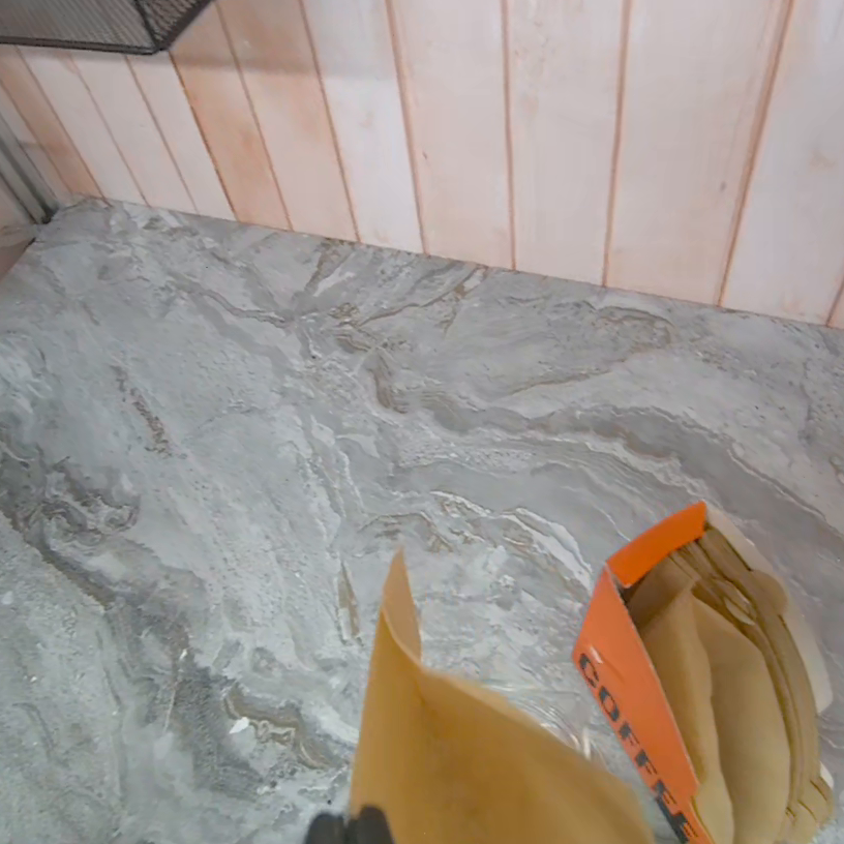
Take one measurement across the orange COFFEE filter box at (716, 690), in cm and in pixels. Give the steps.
Physical size ≈ 14.8 cm
Edge pixels: (631, 543), (805, 842)
Size in the image = √((805 - 631)² + (842 - 543)²) = 346 px
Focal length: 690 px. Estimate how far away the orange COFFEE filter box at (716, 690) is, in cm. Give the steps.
Depth = focal length · physical size / size in the image = 690 · 14.8 / 346 = 29.5 cm
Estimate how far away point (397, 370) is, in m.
0.53
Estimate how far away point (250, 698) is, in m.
0.43
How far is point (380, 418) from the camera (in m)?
0.51
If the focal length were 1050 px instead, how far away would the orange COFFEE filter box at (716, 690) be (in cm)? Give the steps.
Depth = focal length · physical size / size in the image = 1050 · 14.8 / 346 = 44.9 cm
